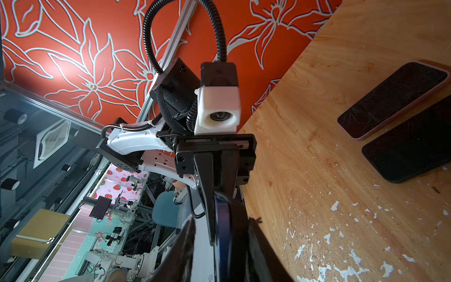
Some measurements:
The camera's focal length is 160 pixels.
1. How far should I advance the hand so its fingertips are level with the phone located at 395,97? Spell it out.
Two hundred twenty millimetres
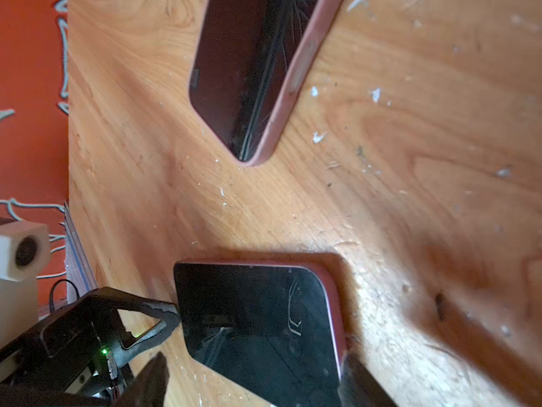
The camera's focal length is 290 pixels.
2. How far should I advance the hand so its fingertips are level with the phone located at 275,0? Spell it out.
Eighty-one millimetres
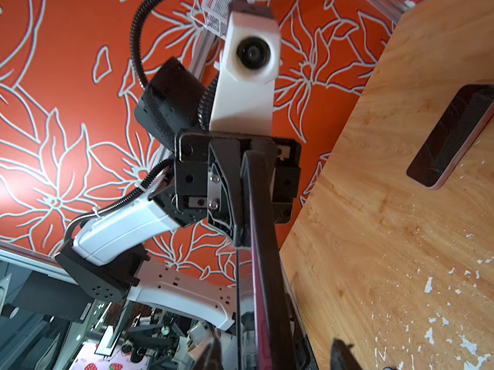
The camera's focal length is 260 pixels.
3. How far should I advance the hand so its fingertips are level with the phone located at 476,101? Spell it out.
Three hundred seventeen millimetres
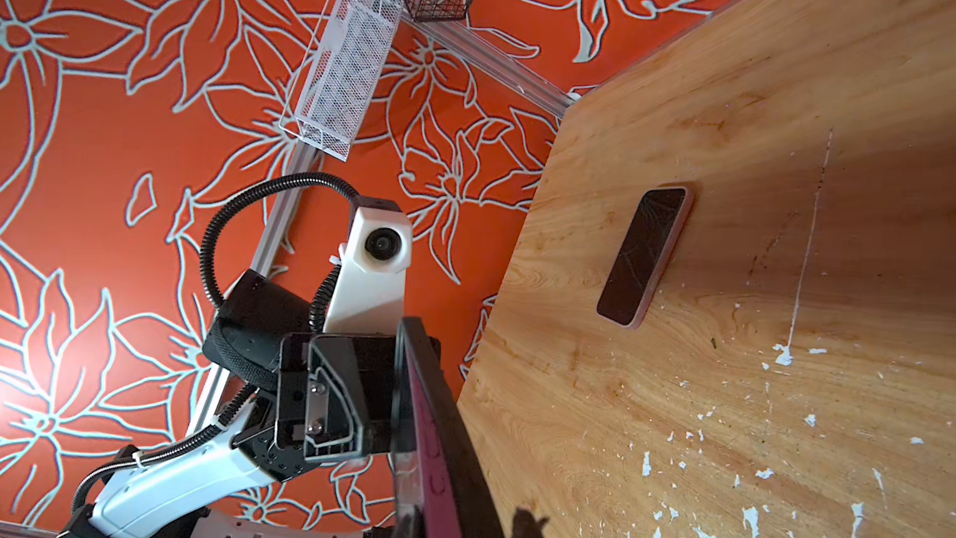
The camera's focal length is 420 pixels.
4. How far should I advance the hand so its fingertips are level with the phone located at 663,209? Spell it out.
Three hundred seventy-seven millimetres
